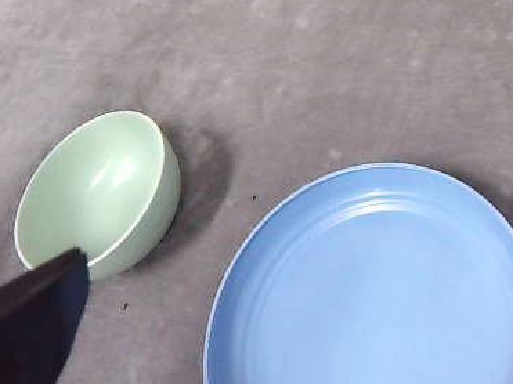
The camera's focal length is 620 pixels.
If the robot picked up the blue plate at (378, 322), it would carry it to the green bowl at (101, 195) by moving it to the left in the frame.
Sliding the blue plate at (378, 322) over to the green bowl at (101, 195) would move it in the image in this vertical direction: up.
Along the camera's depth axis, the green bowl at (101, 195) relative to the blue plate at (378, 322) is farther.
